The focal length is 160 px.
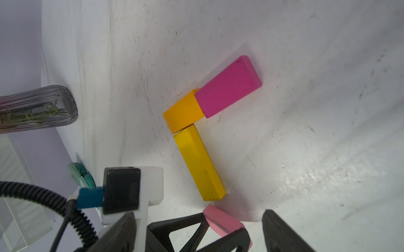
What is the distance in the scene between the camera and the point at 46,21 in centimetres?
38.6

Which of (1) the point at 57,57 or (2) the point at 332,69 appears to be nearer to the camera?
(2) the point at 332,69

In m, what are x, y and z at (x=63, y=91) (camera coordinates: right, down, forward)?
(-0.368, -0.086, 0.418)

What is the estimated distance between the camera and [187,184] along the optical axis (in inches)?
9.66

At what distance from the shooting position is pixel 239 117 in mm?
166

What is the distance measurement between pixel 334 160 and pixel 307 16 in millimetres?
103

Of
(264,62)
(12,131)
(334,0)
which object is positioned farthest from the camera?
(12,131)

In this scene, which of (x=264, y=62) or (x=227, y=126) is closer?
(x=264, y=62)

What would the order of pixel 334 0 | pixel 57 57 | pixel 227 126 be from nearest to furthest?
pixel 334 0 → pixel 227 126 → pixel 57 57

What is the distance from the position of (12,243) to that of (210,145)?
744mm

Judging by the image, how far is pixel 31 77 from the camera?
0.544 metres

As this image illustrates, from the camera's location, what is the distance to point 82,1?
0.886 feet

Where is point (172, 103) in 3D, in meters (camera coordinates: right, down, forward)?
(-0.039, -0.029, 0.215)

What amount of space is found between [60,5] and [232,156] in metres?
0.434

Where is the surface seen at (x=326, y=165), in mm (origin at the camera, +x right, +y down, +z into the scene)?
(102, 30, 134)

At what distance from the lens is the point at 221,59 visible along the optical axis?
160 mm

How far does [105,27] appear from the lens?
254 millimetres

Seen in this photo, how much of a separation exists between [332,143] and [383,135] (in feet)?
0.088

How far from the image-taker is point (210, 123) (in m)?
0.189

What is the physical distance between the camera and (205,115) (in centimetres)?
17.1

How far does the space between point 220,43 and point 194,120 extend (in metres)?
0.077

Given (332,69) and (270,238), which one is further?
(332,69)

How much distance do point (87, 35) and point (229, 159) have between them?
0.325m
